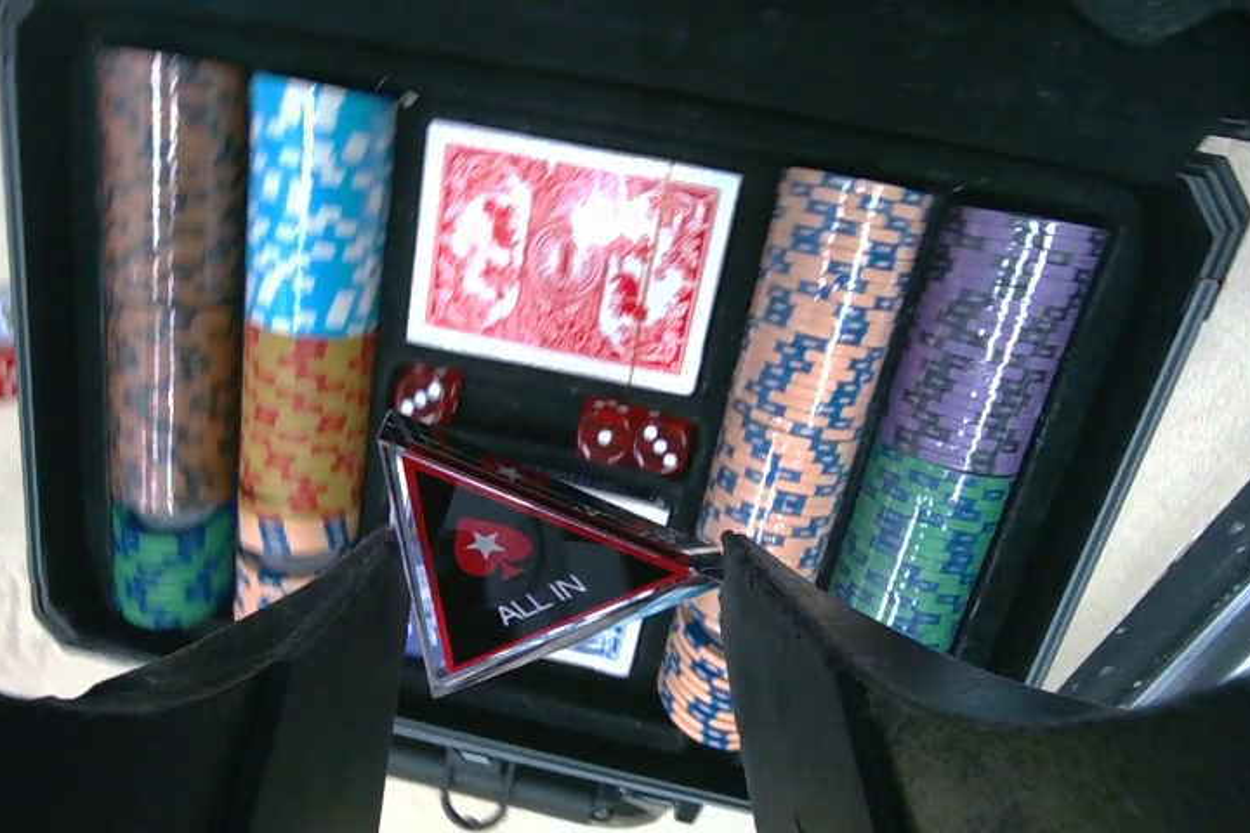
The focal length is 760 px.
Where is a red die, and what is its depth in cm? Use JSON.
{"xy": [427, 389], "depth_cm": 24.1}
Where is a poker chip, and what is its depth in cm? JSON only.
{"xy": [172, 563], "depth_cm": 25.0}
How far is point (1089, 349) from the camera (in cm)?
19.7
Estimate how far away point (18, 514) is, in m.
0.30
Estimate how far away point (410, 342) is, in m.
0.24
